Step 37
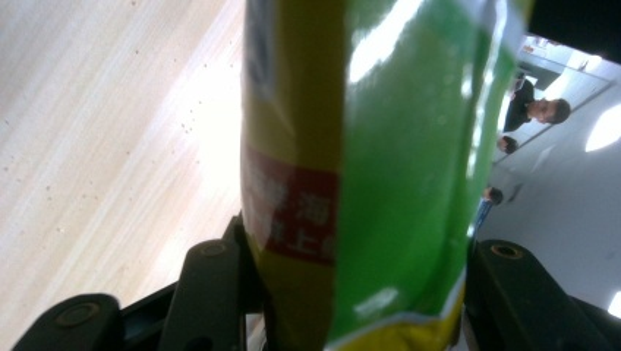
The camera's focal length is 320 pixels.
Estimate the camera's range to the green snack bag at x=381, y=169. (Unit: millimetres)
59 millimetres
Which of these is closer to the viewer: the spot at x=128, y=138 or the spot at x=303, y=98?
the spot at x=303, y=98
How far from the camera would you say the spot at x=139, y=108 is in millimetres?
232 millimetres
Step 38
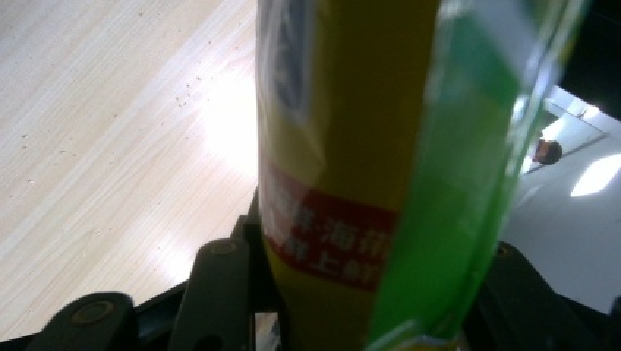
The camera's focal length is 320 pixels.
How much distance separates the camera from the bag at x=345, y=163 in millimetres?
54 millimetres
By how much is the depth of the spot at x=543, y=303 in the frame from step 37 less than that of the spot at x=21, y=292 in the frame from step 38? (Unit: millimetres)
233 millimetres
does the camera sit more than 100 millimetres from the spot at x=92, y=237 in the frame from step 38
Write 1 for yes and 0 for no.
1
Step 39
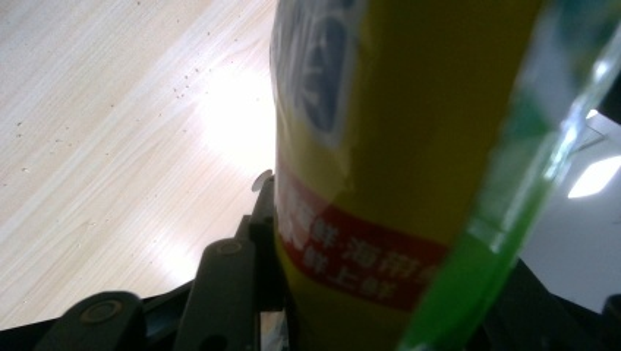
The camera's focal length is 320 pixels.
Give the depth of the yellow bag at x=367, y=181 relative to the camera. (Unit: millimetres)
55 millimetres
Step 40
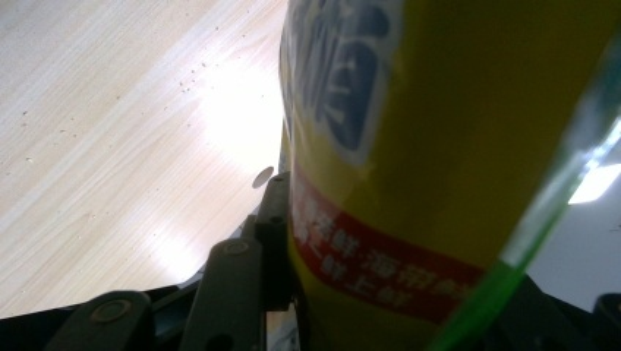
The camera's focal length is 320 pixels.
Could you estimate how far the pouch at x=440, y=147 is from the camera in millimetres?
50 millimetres
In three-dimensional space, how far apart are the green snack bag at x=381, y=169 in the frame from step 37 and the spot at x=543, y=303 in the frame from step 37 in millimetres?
39 millimetres
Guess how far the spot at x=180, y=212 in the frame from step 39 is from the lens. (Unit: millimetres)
466 millimetres
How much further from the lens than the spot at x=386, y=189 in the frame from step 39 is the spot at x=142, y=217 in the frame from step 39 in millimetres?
335 millimetres
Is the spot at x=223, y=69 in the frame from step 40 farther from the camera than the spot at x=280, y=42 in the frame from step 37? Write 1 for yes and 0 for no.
1
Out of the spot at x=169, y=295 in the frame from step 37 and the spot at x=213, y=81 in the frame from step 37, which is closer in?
the spot at x=169, y=295 in the frame from step 37
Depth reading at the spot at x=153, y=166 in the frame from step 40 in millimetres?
341 millimetres
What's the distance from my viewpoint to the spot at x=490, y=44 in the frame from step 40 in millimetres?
45 millimetres
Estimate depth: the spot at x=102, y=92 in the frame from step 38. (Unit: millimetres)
227 millimetres
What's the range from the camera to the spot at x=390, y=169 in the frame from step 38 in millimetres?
53 millimetres
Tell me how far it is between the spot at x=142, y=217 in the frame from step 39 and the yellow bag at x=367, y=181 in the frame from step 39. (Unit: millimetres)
401 millimetres
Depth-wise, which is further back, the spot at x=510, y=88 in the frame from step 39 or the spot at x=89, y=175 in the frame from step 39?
the spot at x=89, y=175 in the frame from step 39
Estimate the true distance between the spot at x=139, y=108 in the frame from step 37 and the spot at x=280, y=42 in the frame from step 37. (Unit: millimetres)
216 millimetres
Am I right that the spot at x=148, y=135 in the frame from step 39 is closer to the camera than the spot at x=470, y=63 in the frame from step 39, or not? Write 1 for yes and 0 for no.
0
